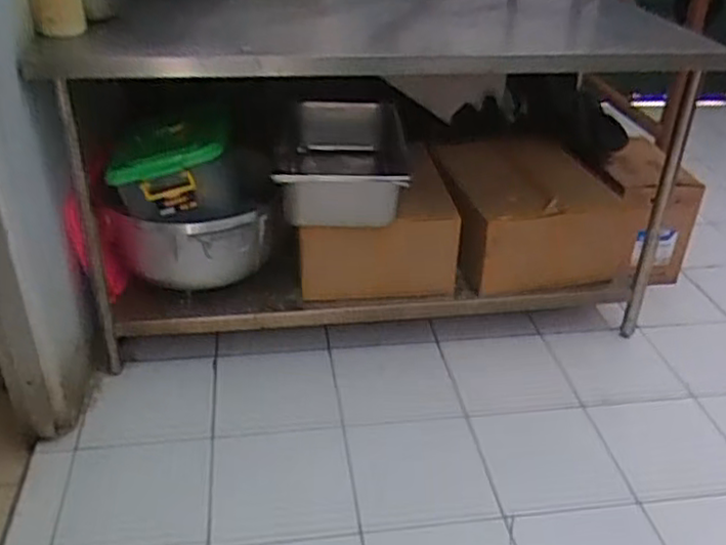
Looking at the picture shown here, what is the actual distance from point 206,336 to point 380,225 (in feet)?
1.739

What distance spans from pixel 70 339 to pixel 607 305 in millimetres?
1415

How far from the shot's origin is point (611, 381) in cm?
184.9

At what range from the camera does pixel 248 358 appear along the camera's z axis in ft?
6.323

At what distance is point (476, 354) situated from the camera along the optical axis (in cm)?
195.2

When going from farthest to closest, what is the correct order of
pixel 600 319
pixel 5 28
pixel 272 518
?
pixel 600 319, pixel 272 518, pixel 5 28

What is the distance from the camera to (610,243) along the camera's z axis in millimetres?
2013

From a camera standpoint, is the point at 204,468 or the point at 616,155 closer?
the point at 204,468

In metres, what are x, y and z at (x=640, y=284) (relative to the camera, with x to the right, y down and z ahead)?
(0.775, 0.033, 1.996)

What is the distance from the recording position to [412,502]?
1.566 metres

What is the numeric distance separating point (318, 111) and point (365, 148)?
16.9 cm

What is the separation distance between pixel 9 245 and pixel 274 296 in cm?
65.0

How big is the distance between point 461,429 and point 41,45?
1.303 m

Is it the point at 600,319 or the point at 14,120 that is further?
the point at 600,319

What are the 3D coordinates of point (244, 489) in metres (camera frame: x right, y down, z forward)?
(-0.252, 0.460, 1.536)

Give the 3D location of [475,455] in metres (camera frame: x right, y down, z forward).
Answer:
(0.255, 0.414, 1.630)

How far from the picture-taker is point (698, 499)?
5.102 ft

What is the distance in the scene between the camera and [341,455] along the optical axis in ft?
5.349

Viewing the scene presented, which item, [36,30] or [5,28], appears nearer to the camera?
[5,28]

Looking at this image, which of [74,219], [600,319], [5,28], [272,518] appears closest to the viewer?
[5,28]

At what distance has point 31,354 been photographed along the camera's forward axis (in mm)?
1692

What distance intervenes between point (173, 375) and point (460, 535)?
839 millimetres

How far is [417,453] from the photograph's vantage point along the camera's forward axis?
1633 millimetres
